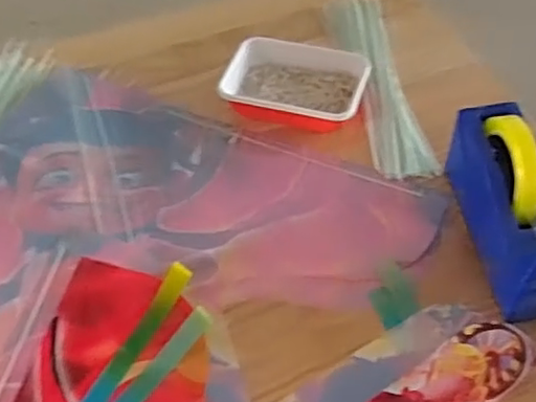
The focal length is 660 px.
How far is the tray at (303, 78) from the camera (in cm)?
82.2
